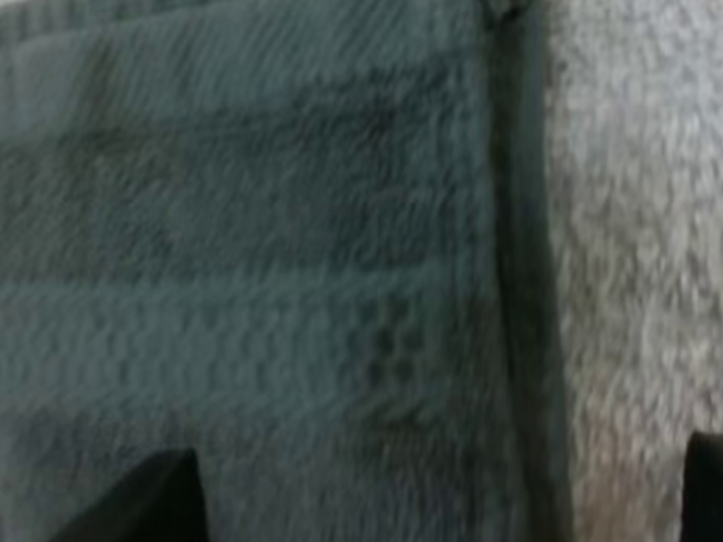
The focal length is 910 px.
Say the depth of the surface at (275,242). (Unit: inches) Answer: 6.3
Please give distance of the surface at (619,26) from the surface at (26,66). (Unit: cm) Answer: 12.6
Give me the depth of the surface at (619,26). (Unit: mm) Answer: 122
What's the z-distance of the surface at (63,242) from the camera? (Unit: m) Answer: 0.195
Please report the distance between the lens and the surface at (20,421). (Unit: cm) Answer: 19.9
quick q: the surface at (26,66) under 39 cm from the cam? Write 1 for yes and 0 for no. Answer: 1
